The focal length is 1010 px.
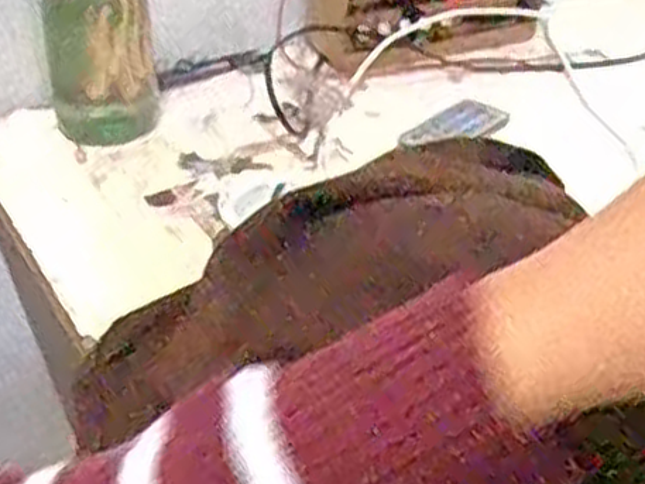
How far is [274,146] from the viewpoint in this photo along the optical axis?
69.4 cm

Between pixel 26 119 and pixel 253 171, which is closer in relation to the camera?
pixel 253 171

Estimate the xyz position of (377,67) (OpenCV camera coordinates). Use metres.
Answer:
(0.042, -0.134, 0.776)

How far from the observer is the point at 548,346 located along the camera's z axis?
0.23 meters

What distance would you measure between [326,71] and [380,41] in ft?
0.16

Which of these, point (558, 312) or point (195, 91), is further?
point (195, 91)

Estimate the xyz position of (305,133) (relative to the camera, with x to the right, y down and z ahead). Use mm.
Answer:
(-12, -76, 708)

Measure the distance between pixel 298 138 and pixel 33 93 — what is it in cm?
22.0

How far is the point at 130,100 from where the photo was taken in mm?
693

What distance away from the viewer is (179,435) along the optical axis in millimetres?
252

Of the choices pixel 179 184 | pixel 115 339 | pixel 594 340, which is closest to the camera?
pixel 594 340

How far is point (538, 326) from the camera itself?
22.6cm

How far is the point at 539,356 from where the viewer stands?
226 millimetres

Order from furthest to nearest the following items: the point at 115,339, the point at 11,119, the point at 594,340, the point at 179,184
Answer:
the point at 11,119, the point at 179,184, the point at 115,339, the point at 594,340

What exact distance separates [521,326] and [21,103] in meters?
0.61

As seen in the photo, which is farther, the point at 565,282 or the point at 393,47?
the point at 393,47

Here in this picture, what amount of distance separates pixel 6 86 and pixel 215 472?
548 mm

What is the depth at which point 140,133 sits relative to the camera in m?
0.72

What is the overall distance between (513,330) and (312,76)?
0.59m

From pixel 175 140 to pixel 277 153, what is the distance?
7.9 centimetres

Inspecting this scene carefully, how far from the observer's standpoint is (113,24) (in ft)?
2.13

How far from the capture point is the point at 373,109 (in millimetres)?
755

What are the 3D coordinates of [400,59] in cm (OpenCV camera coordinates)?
(6.0, -14.1, 78.6)
